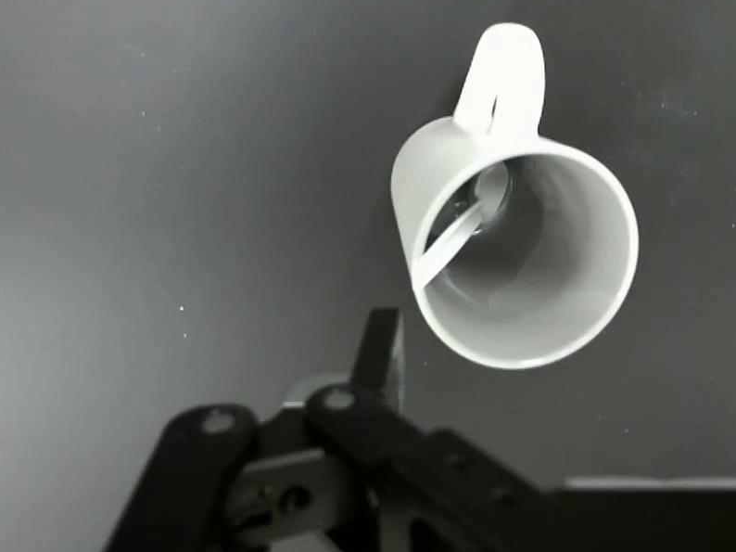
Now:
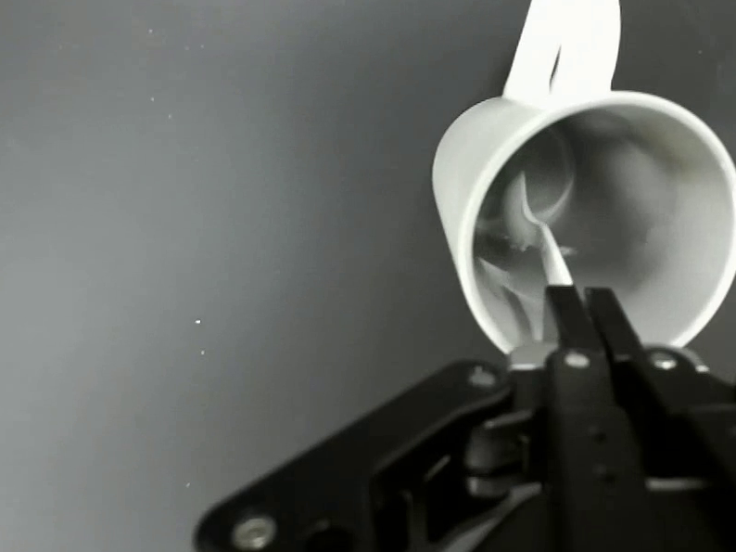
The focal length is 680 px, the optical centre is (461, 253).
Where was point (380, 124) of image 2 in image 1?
[345, 138]
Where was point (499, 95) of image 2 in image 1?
[450, 115]
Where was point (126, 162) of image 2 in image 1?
[120, 167]
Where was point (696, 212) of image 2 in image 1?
[600, 233]
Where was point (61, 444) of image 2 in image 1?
[57, 411]
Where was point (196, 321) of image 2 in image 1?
[180, 305]
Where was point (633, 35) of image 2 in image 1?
[566, 67]
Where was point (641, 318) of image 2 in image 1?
[556, 316]
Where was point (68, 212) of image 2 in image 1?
[66, 210]
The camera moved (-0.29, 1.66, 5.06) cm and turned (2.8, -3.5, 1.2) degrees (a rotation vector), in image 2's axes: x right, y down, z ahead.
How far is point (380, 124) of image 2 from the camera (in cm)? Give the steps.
Same point in image 1: (345, 138)
Lens distortion: small
Corrected for the turn = (345, 138) rotated by (-2.8, 3.5, -1.2) degrees = (386, 175)
Shift in y = 175 − 124 = 51 px
Pixels from centre = 175 − 253 = -78 px
Depth = (focal length × move down − pixels from centre × move ahead) / shift = (680 × 1.66 − (-78) × 5.06) / 51 = (1128.8 − (-394.68)) / 51 = 1523.48 / 51 = 29.9 cm
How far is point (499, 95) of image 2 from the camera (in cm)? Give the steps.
Same point in image 1: (450, 115)
Lens distortion: small
Corrected for the turn = (450, 115) rotated by (-2.8, 3.5, -1.2) degrees = (489, 149)
Shift in y = 149 − 95 = 54 px
Pixels from centre = 149 − 253 = -104 px
Depth = (focal length × move down − pixels from centre × move ahead) / shift = (680 × 1.66 − (-104) × 5.06) / 54 = (1128.8 − (-526.24)) / 54 = 1655.04 / 54 = 30.6 cm
